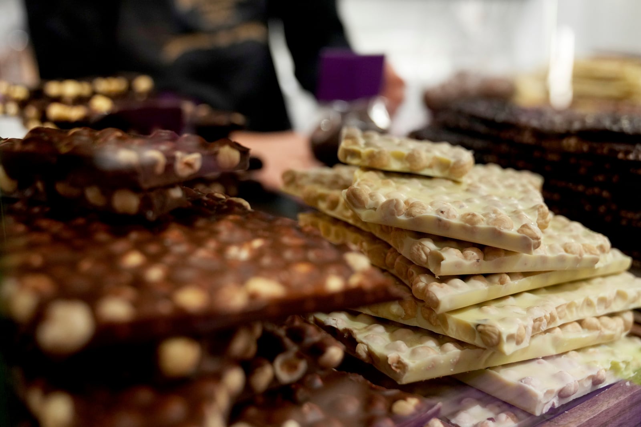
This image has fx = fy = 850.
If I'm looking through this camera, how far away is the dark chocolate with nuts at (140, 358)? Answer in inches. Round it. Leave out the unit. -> 14
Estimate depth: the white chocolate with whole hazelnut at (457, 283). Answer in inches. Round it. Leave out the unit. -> 17
